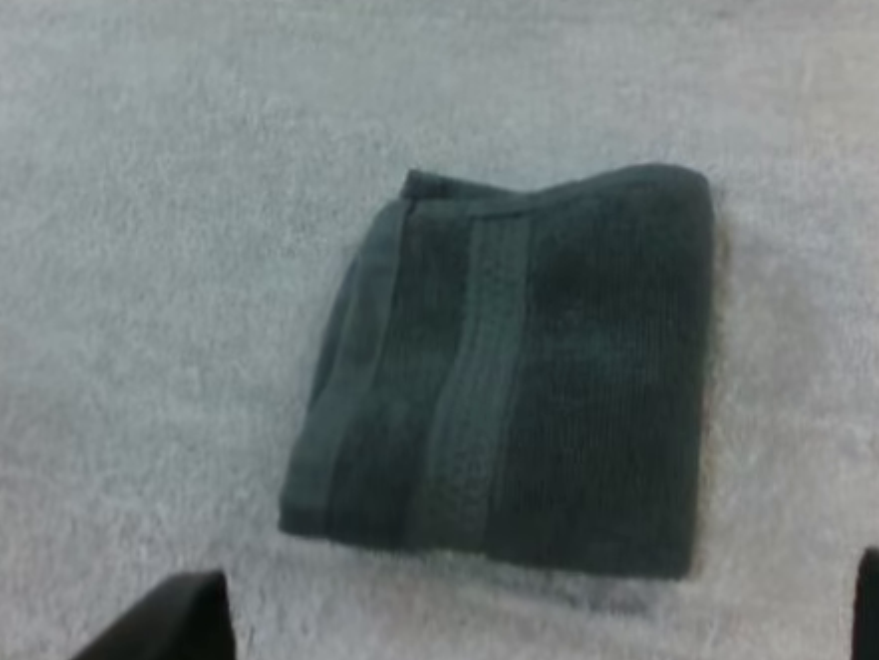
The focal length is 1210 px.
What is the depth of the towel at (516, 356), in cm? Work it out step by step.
Real size ≈ 15.3 cm
Opposite edges: (323, 333), (705, 379)
Size in the image = √((705 - 323)² + (379 - 333)²) = 385 px
Distance = focal length · real size / size in the image = 1210 · 15.3 / 385 = 48.1 cm
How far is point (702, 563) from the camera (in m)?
0.418
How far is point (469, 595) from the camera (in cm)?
43.2
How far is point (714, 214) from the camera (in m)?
0.466
